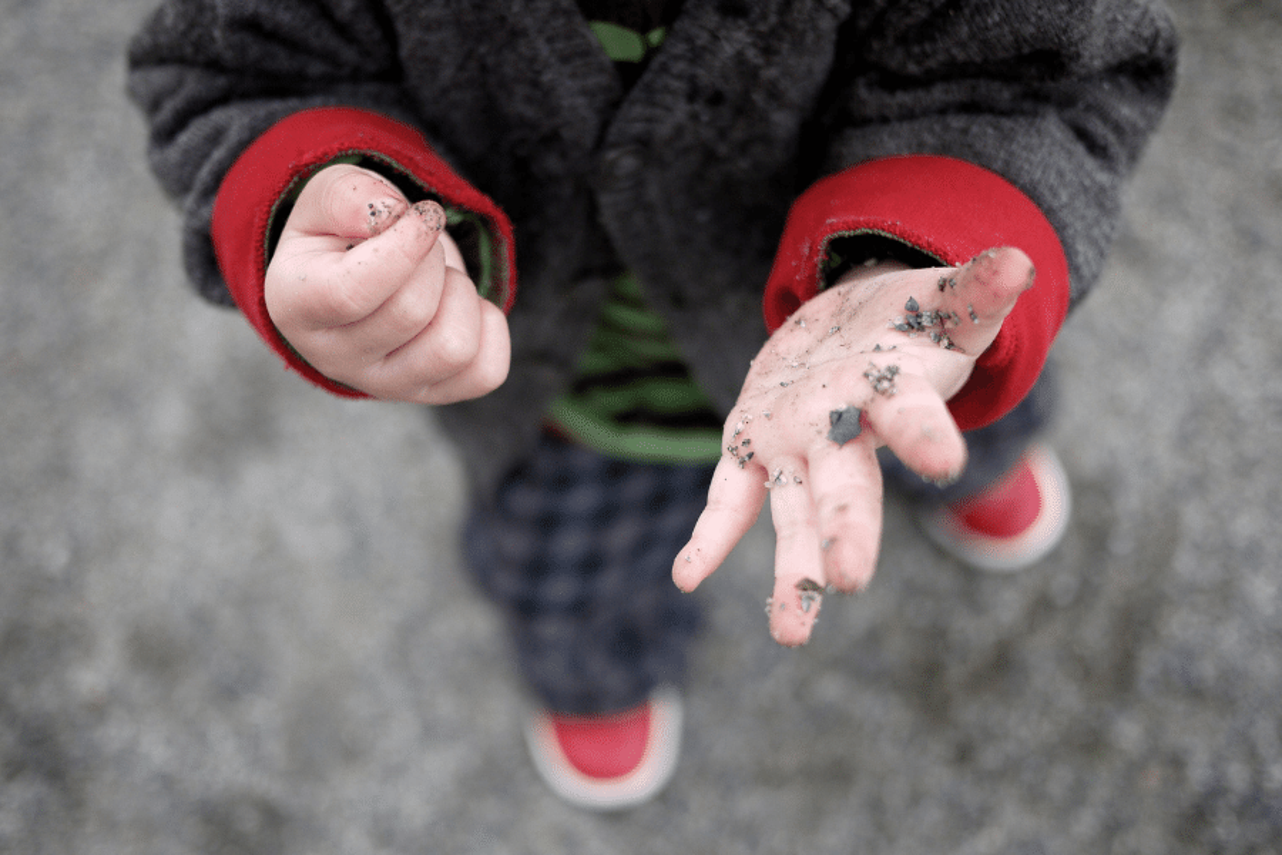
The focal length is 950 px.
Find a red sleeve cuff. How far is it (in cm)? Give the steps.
Pixel: (940, 232)
Edge pixels: (812, 187), (1057, 327)
Size in pixels = √((1057 − 812)² + (327 − 187)²) = 282 px
Real size ≈ 7.7 cm
Depth = focal length × real size ÷ size in pixels = 950 × 7.7 ÷ 282 = 25.9 cm
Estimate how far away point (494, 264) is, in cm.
29.3
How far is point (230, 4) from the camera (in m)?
0.293
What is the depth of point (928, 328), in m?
0.228
